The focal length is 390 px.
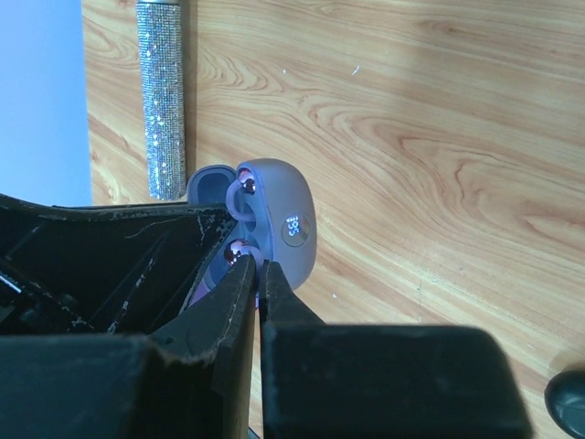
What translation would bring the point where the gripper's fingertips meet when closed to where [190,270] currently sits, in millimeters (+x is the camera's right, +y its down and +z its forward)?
(-30, 4, 15)

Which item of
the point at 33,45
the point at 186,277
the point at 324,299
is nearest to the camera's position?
the point at 186,277

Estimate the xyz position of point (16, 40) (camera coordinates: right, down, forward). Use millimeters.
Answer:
(-367, -238, 500)

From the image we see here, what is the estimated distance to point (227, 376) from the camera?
0.207 feet

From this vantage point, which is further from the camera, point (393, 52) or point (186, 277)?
point (393, 52)

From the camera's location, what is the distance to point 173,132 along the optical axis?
0.380 meters

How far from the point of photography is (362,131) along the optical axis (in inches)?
10.77

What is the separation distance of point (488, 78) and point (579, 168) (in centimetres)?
6.5

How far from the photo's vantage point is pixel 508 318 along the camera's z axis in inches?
9.48

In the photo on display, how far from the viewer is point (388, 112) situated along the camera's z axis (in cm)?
25.8

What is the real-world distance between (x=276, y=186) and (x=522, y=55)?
14.8 cm

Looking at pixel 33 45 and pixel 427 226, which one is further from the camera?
pixel 33 45

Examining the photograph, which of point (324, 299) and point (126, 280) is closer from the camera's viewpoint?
point (126, 280)

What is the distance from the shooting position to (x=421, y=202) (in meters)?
0.259

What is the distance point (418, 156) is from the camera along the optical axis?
25.3 cm

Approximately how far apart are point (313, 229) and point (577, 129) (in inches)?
5.53

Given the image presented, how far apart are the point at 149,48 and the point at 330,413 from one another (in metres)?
0.383

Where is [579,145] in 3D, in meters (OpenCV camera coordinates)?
(0.142, -0.036, 0.198)

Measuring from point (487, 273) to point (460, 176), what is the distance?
6.1cm

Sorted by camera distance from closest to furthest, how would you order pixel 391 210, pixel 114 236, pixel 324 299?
pixel 114 236 < pixel 391 210 < pixel 324 299

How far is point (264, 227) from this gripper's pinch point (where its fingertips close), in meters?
0.024

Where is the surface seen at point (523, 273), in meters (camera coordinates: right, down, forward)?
(0.132, 0.031, 0.230)

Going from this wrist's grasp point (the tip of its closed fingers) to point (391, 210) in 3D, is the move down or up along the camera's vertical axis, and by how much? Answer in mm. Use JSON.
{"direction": "up", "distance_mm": 23}

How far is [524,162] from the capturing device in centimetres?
21.5

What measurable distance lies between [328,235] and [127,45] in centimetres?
33.0

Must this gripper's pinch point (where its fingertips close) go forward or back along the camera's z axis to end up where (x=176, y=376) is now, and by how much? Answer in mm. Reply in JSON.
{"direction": "back", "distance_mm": 104}

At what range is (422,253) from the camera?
267 millimetres
